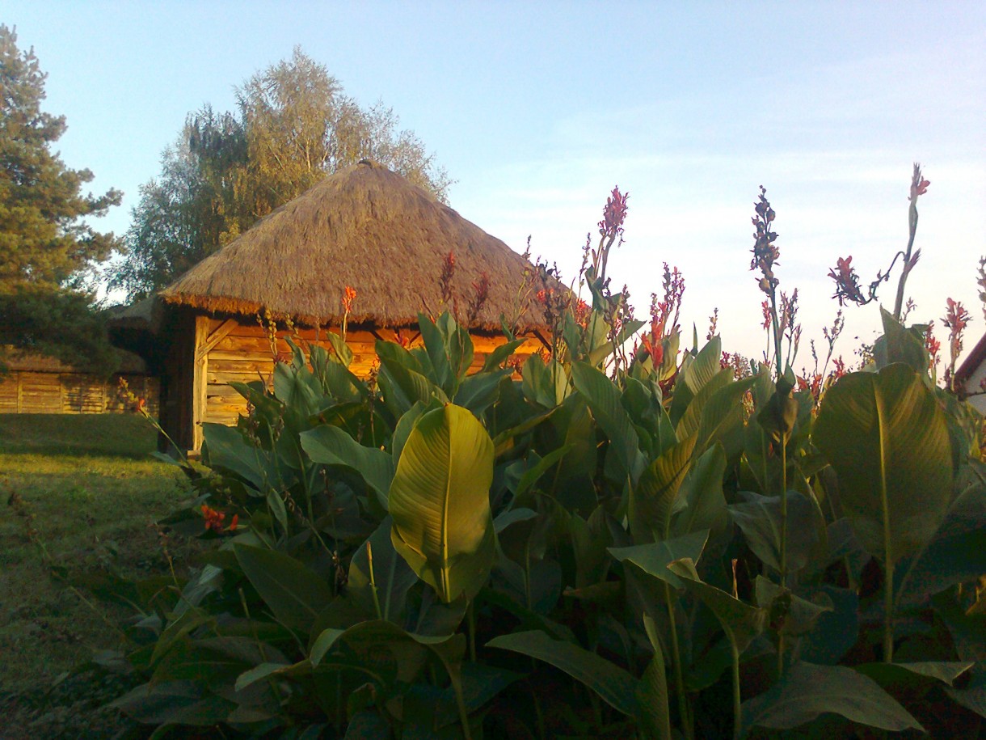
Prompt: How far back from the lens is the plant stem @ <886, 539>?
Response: From where the picture was taken, the plant stem @ <886, 539> is about 7.9 feet away.

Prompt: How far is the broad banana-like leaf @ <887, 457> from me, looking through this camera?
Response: From the viewpoint of this photo, the broad banana-like leaf @ <887, 457> is 7.9 feet away.

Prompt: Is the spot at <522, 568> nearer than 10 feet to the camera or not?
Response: Yes

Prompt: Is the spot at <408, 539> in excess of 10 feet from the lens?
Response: No

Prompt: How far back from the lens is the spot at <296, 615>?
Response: Looking through the camera, the spot at <296, 615> is about 8.2 feet away.

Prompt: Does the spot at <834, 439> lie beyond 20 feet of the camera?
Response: No

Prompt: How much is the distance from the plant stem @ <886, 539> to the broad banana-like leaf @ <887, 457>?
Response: The distance separating the plant stem @ <886, 539> and the broad banana-like leaf @ <887, 457> is roughly 0.6 feet.

